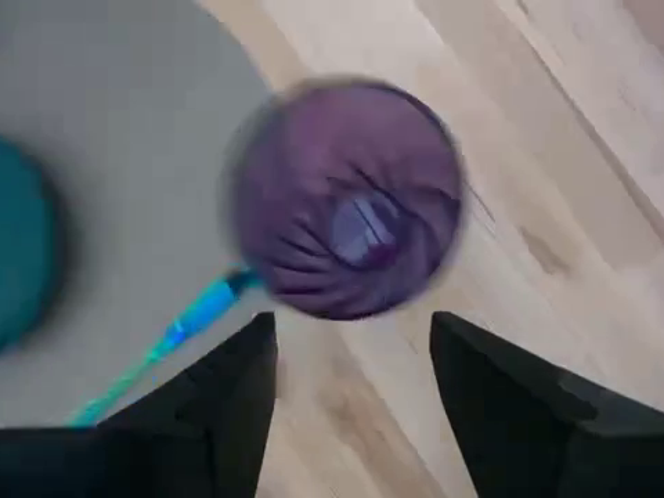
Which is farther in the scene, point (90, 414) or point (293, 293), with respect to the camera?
point (90, 414)

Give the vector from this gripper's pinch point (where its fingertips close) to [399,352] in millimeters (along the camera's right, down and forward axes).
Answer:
(43, 54, 213)

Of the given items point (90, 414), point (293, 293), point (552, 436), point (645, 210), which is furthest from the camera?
point (90, 414)

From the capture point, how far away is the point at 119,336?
34.6 centimetres

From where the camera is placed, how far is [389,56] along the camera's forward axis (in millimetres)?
324

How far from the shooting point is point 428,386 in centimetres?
32.1

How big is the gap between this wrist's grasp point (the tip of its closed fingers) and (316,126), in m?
0.09

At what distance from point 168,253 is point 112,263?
0.05 m

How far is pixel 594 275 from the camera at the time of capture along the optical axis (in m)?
0.31

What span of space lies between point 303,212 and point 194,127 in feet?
0.69

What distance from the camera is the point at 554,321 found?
1.014 ft

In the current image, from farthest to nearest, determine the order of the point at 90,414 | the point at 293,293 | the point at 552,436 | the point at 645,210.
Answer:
1. the point at 90,414
2. the point at 645,210
3. the point at 293,293
4. the point at 552,436

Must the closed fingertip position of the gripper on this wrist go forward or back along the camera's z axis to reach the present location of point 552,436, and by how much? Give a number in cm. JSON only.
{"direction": "back", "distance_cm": 4.7}

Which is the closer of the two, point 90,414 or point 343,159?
point 343,159

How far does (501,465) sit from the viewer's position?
76 mm

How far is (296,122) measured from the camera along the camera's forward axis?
172 millimetres

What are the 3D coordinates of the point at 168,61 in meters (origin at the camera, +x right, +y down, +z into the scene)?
(-0.128, -0.146, 0.343)

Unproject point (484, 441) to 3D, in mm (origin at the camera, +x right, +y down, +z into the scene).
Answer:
(27, 35, 82)

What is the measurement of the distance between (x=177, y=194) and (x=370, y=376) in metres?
0.20

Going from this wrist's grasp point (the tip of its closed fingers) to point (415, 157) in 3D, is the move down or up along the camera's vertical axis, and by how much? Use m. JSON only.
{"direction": "up", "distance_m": 0.053}

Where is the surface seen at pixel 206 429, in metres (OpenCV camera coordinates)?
(-0.016, 0.023, 0.055)

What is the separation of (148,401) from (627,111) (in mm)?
348

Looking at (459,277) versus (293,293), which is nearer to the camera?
(293,293)

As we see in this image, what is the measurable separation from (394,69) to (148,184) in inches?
8.04

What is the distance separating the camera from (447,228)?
0.17 metres

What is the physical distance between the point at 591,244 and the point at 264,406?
0.29 meters

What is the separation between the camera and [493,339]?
3.51 inches
